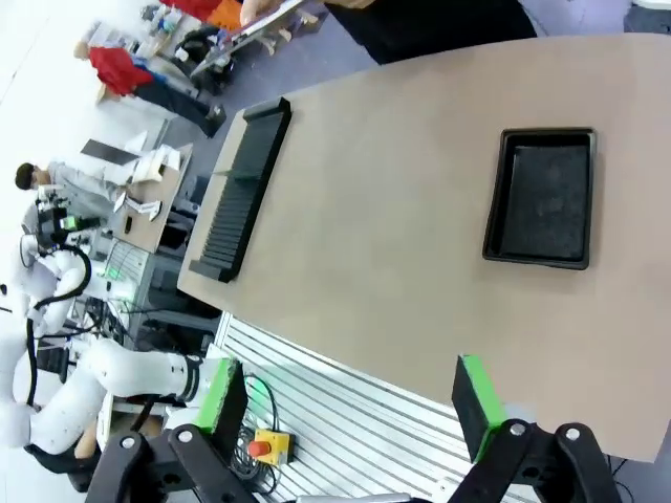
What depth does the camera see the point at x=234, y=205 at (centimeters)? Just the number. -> 92.7
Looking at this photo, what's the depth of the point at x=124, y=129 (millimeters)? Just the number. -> 4242
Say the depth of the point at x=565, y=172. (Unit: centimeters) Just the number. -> 41.8
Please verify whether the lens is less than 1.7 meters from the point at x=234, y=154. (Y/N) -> Y
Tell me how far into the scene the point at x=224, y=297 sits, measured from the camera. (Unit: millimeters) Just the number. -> 885
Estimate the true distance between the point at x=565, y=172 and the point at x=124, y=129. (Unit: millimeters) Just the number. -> 5185
